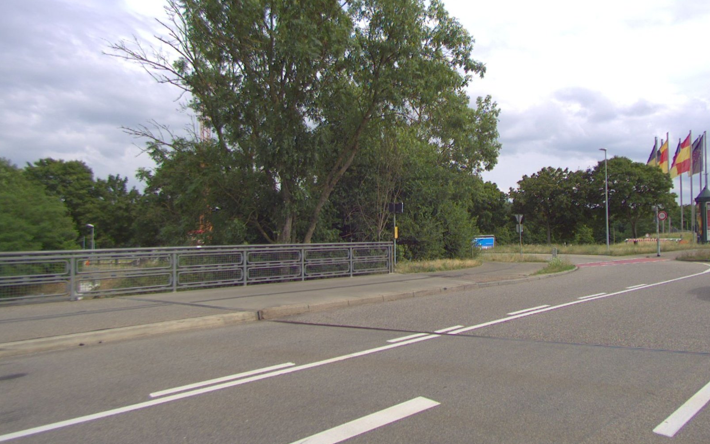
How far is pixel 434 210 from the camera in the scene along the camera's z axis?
64.0ft

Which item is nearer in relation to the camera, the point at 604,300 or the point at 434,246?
the point at 604,300

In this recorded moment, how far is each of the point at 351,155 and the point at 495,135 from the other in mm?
13536

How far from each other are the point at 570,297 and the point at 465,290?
8.49 feet

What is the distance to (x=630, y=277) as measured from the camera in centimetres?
1429

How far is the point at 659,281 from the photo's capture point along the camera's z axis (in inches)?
499

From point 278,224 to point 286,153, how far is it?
2059 millimetres

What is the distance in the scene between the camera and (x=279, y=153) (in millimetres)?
11534

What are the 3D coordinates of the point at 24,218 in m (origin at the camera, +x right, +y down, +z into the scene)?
(-29.95, -0.32, 41.57)

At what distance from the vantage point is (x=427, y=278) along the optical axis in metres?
13.2

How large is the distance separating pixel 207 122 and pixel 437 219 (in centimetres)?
1018

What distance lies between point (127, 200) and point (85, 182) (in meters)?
10.6

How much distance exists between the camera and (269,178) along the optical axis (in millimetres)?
16199

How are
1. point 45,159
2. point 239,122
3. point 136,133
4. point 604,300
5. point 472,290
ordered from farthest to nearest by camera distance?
point 45,159, point 136,133, point 239,122, point 472,290, point 604,300

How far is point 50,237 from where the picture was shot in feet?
136

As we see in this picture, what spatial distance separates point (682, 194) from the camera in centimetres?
6053

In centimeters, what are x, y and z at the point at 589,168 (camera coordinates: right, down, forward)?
(3523, -769, 6457)

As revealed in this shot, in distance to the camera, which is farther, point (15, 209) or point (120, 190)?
point (120, 190)

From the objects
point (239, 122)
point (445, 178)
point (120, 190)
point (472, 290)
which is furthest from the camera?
point (120, 190)

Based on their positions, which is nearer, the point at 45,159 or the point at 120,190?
the point at 120,190

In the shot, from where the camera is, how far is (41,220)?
137 ft

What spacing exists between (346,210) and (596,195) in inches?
2419

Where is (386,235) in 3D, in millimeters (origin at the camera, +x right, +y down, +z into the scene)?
(1306, 551, 18037)
